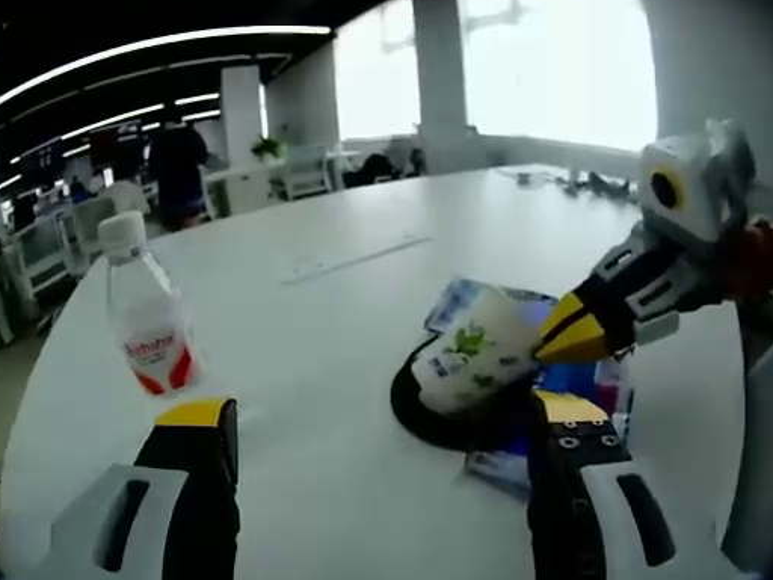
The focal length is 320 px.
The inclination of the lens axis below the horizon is 28 deg.
